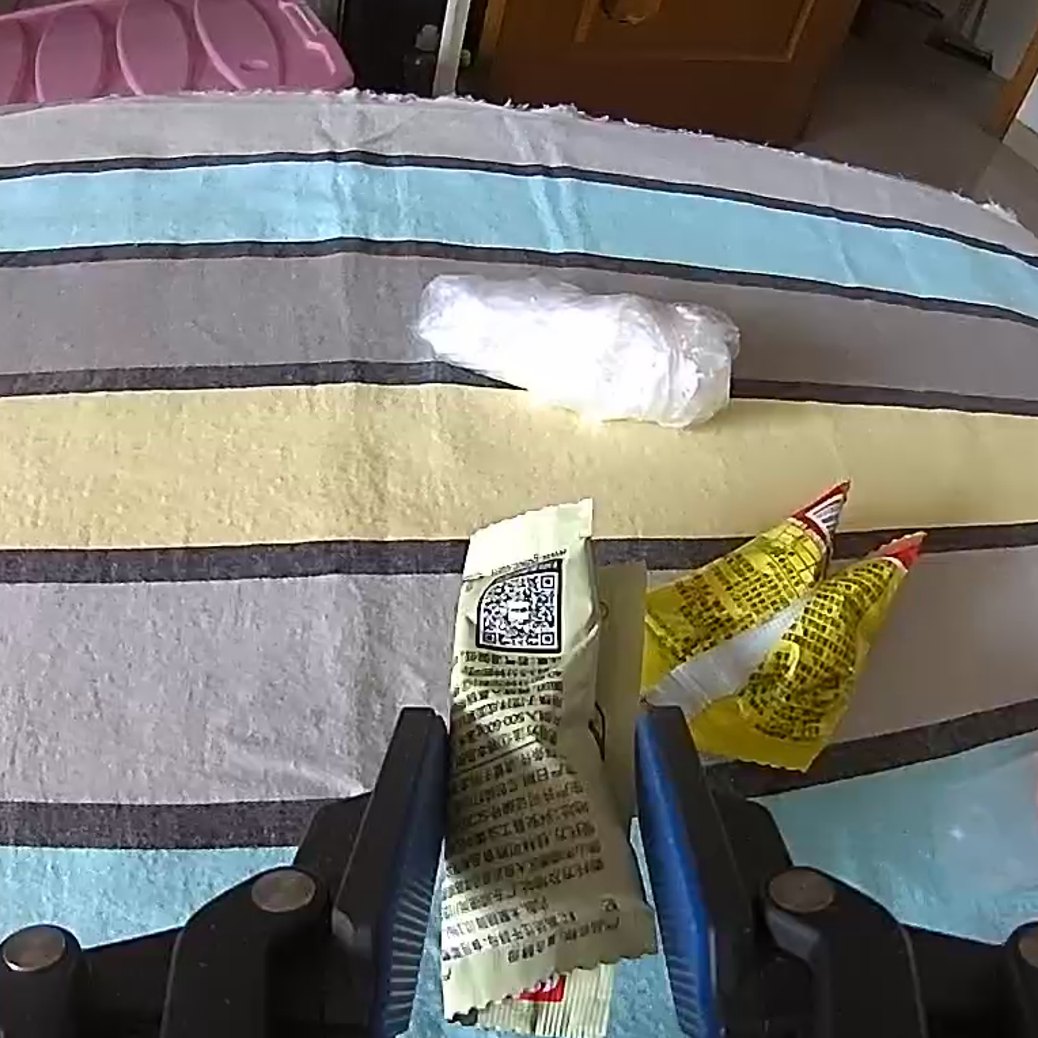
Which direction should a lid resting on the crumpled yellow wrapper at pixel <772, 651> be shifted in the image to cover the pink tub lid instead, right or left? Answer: Left.
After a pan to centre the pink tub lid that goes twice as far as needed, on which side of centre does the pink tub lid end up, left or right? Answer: Right.
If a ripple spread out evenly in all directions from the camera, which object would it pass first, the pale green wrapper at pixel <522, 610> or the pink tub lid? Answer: The pale green wrapper.
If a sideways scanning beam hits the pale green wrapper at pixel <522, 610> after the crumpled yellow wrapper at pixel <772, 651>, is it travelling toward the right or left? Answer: Left.
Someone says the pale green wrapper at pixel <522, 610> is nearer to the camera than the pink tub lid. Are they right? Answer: Yes.
